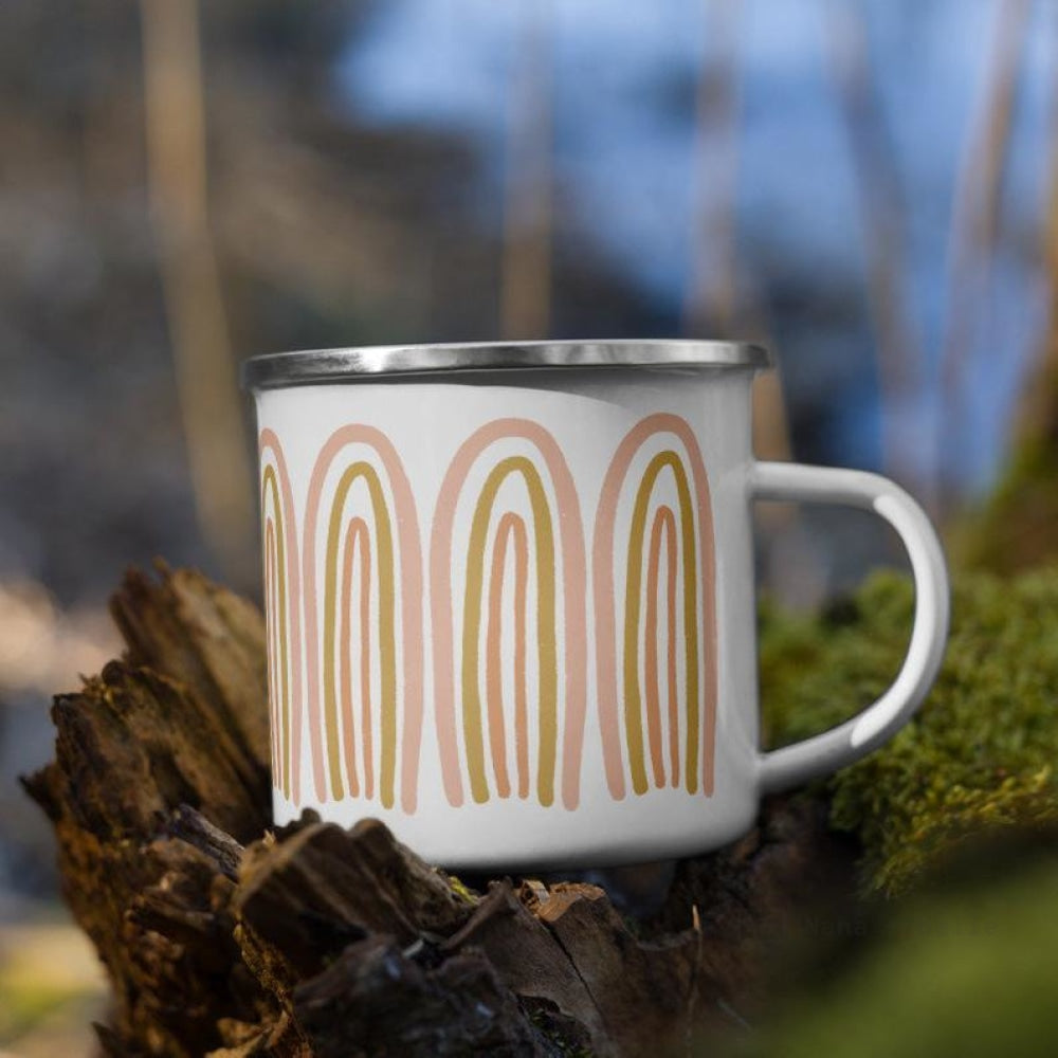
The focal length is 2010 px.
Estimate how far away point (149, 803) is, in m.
0.34
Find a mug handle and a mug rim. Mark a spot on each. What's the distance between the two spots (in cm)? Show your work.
Mug handle: at (922, 631), depth ≈ 34.0 cm
Mug rim: at (490, 360), depth ≈ 31.0 cm
Difference in the image plane ≈ 8.5 cm
Depth difference = 34.0 - 31.0 = 3.0 cm
Total distance = √(difference in the image plane² + depth difference²) = √(8.5² + 3.0²) = 9.0 cm
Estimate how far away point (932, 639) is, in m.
0.34
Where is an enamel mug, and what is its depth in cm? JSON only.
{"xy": [540, 595], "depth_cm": 31.8}
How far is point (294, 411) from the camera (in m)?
0.33
